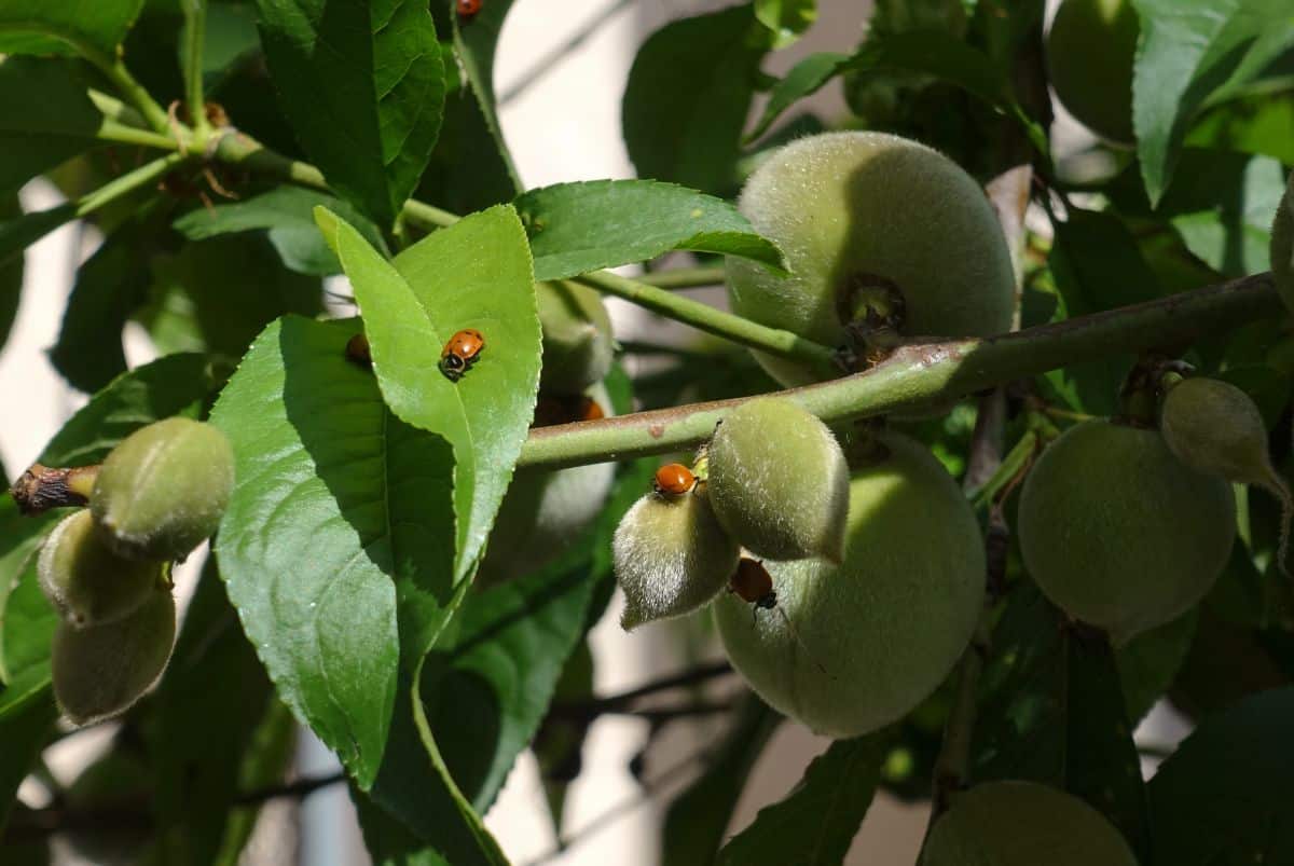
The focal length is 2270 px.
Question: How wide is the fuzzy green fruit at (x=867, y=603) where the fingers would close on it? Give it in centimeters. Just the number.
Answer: 3.5

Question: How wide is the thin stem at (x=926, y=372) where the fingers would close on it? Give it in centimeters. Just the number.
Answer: 0.6

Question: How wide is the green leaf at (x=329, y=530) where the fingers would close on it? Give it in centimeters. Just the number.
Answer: 2.5

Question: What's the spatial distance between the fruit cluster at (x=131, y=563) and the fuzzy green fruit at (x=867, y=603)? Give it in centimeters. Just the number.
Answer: 9.0

